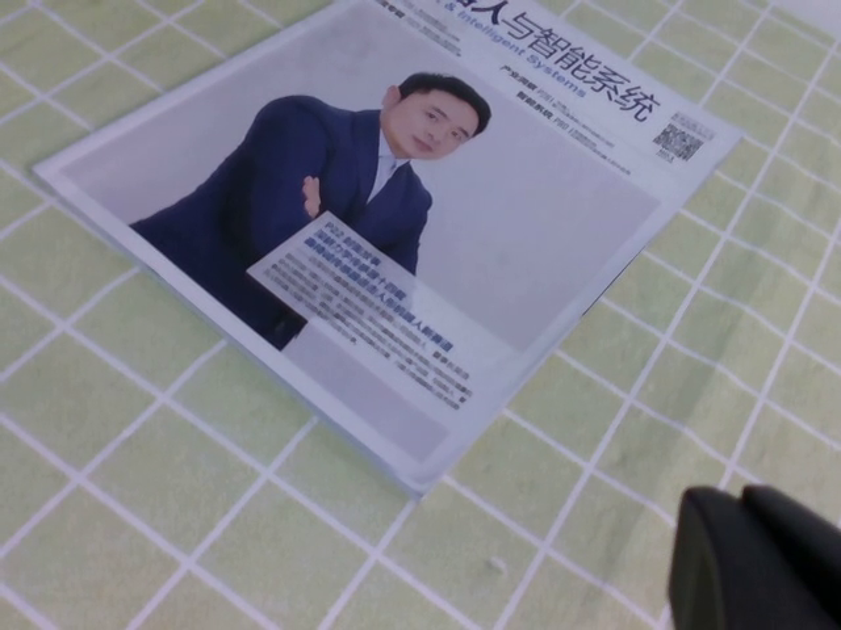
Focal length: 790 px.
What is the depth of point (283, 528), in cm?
27.9
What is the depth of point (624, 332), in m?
0.357
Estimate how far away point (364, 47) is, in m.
0.422
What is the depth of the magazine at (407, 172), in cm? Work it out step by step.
True size ≈ 21.2 cm
Opposite edges: (260, 44), (577, 320)
Size in the image = √((577 − 260)² + (320 − 44)²) = 420 px
Distance from the camera = focal length × true size / size in the image = 790 × 21.2 / 420 = 39.9 cm
